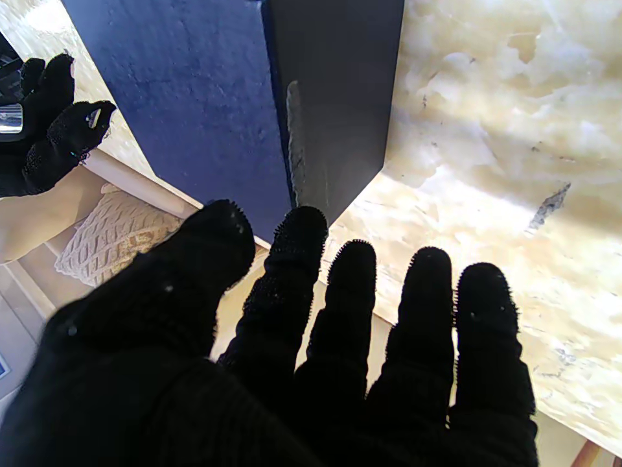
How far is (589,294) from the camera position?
20.0 cm

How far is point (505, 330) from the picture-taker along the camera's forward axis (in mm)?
120

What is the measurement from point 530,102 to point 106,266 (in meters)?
0.534

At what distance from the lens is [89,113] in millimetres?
223

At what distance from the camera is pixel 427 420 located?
0.330 feet

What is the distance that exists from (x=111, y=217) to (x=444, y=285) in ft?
1.913

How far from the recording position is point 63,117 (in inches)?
8.45

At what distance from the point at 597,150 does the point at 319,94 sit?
4.65 inches

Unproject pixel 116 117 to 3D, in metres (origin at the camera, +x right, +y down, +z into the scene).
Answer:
(-0.283, -0.169, 0.508)

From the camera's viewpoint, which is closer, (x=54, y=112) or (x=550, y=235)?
(x=550, y=235)

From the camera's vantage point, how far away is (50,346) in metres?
0.059

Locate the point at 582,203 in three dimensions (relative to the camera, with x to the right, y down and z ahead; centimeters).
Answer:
(12.7, -1.4, 16.8)

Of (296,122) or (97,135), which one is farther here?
(97,135)

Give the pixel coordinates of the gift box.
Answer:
[254,96]

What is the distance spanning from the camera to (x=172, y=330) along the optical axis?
0.211ft

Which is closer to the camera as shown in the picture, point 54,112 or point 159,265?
point 159,265

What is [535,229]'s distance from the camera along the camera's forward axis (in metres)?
0.195

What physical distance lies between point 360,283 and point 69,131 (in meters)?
0.202
